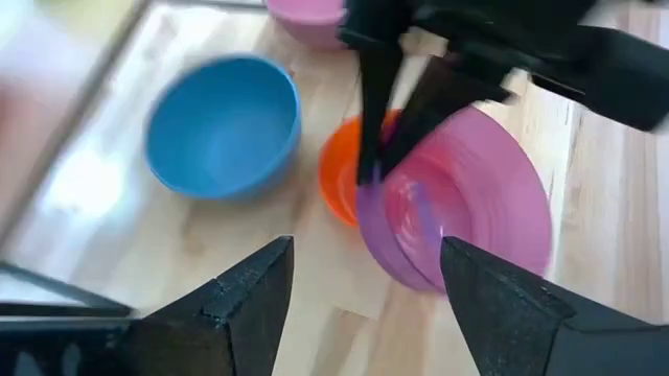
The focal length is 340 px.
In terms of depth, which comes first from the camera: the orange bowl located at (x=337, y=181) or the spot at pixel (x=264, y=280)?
The spot at pixel (x=264, y=280).

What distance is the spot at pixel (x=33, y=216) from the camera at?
15.3 in.

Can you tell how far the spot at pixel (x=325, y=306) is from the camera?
12.0 in.

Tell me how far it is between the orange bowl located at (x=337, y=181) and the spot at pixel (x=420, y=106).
7.4 in.

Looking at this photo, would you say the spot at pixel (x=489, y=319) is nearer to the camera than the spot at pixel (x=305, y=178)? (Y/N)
Y.

